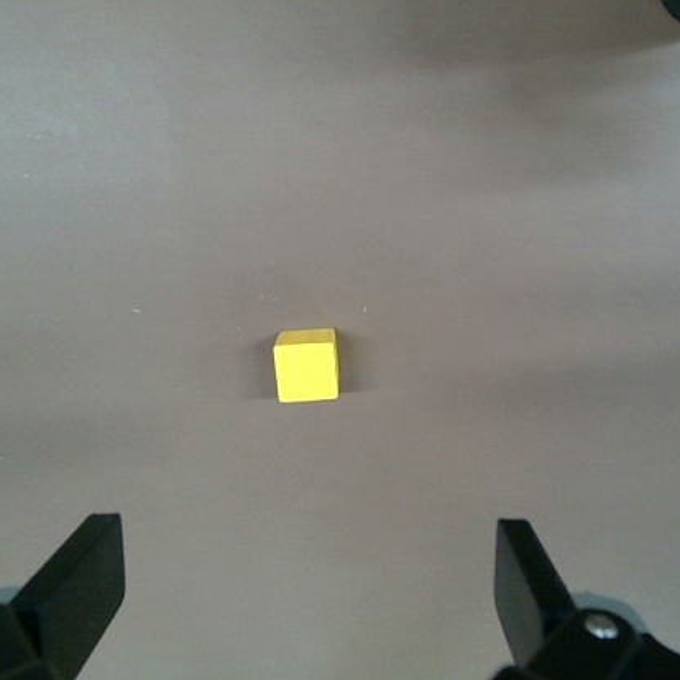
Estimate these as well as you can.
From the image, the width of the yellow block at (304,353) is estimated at 5.2 cm.
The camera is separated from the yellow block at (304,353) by 51.3 cm.
